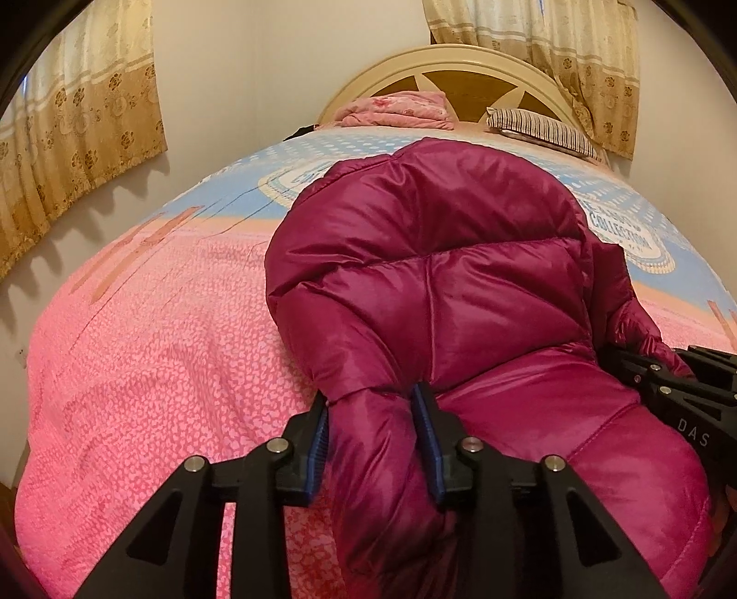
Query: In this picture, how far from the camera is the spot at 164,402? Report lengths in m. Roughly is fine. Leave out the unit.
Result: 0.16
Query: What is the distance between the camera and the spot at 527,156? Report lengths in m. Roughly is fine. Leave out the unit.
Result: 0.74
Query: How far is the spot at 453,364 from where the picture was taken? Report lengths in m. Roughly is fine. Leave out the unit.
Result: 0.13
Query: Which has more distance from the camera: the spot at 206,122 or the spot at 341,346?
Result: spot at 206,122
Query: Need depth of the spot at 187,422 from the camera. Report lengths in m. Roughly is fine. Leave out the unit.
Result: 0.15
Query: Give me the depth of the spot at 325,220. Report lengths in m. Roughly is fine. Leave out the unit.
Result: 0.14
